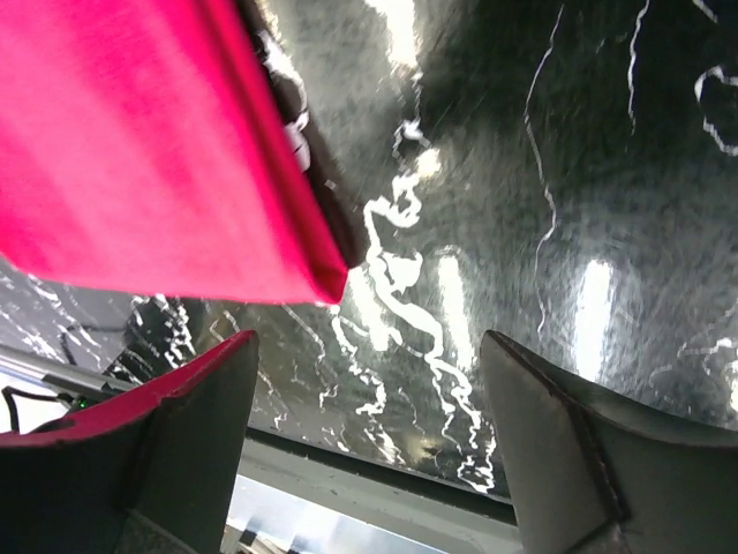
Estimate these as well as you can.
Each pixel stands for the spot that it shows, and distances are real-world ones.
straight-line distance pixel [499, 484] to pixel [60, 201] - 29 cm
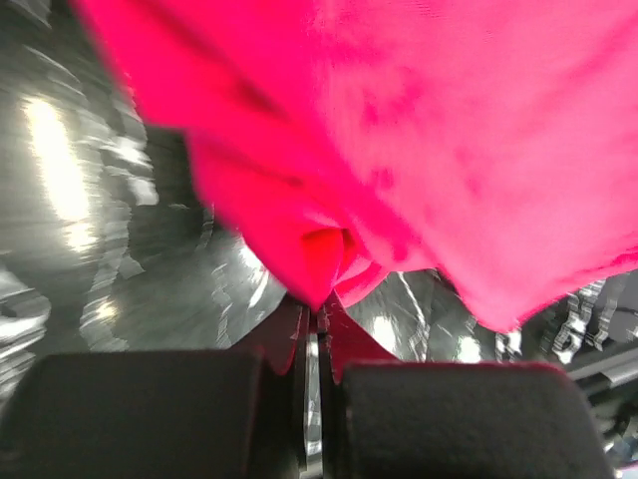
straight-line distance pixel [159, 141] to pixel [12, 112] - 5 cm
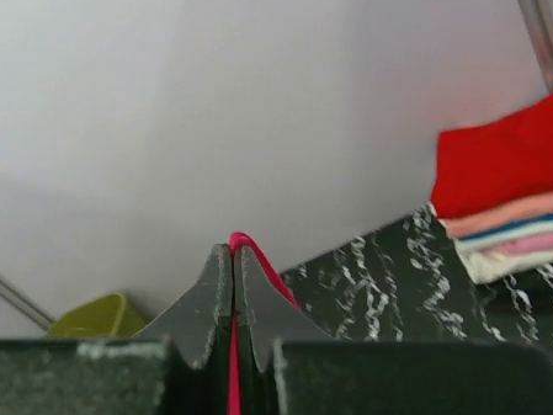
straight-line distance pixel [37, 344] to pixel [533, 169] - 78 cm
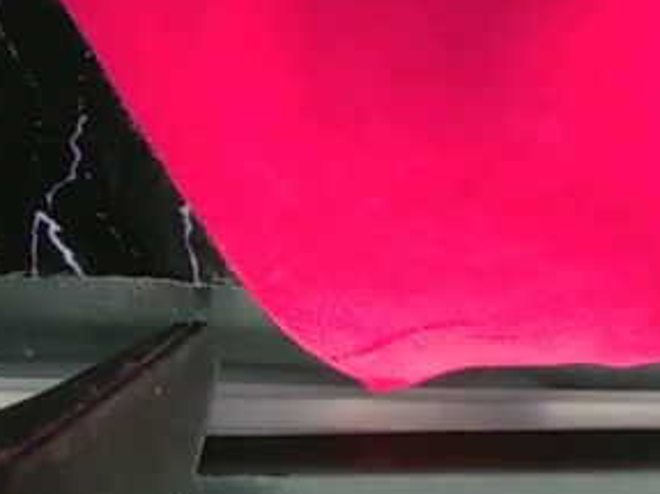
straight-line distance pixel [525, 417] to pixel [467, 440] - 1 cm
